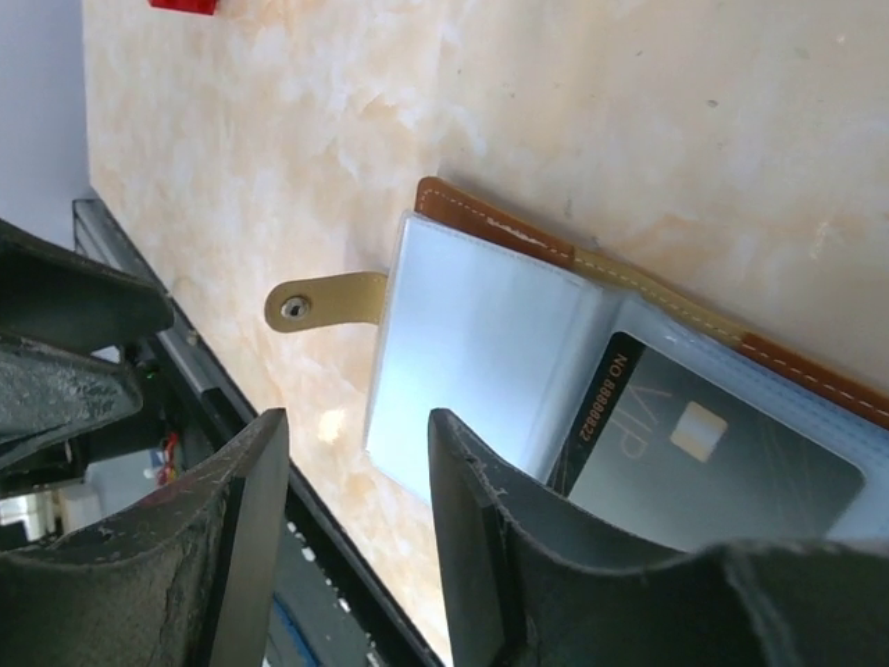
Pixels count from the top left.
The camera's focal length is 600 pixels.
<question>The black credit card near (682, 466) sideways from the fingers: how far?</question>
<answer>0.071 m right</answer>
